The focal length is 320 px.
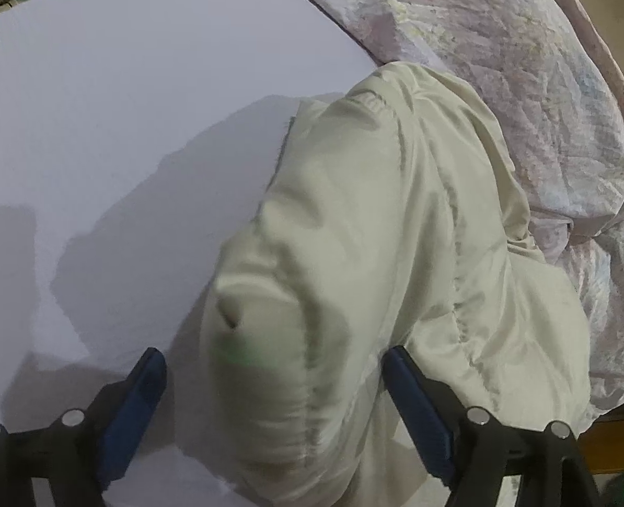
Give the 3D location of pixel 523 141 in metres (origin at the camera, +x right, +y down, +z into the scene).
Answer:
(0.256, -0.134, 0.307)

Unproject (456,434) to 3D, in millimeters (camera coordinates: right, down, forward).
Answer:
(40, 47, 70)

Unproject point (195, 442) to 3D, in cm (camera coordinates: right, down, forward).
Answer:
(-4.9, 8.3, 11.7)

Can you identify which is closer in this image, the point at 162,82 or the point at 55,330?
the point at 55,330

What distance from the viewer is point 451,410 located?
0.079m

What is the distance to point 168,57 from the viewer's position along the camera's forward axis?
153 millimetres

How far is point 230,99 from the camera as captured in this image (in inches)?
6.77

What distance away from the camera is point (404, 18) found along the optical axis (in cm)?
25.9

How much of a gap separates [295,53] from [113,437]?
0.267m

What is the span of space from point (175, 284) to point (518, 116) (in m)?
0.385

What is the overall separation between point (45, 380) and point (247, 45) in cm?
23.4

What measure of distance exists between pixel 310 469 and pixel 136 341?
83mm

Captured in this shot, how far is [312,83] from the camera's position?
0.222 metres

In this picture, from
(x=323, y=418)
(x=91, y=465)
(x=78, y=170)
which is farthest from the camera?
(x=78, y=170)

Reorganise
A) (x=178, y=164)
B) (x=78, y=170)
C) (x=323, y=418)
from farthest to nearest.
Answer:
1. (x=178, y=164)
2. (x=78, y=170)
3. (x=323, y=418)

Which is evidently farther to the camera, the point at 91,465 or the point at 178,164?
the point at 178,164

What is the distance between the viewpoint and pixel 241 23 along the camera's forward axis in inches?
7.73

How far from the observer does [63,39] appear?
11.1 cm

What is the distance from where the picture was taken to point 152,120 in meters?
0.139

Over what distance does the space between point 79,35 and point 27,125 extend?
0.236 feet

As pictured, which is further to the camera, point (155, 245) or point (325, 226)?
point (155, 245)

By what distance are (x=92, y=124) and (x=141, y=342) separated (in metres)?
0.106

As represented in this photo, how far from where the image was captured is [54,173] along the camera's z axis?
10.4 centimetres
